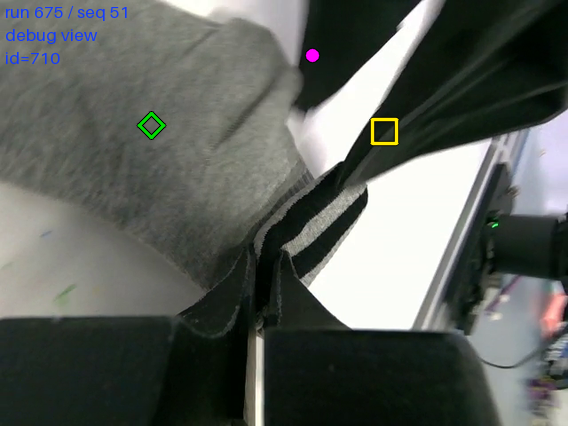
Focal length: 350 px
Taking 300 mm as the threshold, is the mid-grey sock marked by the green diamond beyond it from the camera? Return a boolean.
False
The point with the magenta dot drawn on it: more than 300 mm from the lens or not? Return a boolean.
False
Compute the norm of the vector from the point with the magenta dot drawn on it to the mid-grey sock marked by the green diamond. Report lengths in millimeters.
67 mm or so.
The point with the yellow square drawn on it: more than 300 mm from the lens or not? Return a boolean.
False
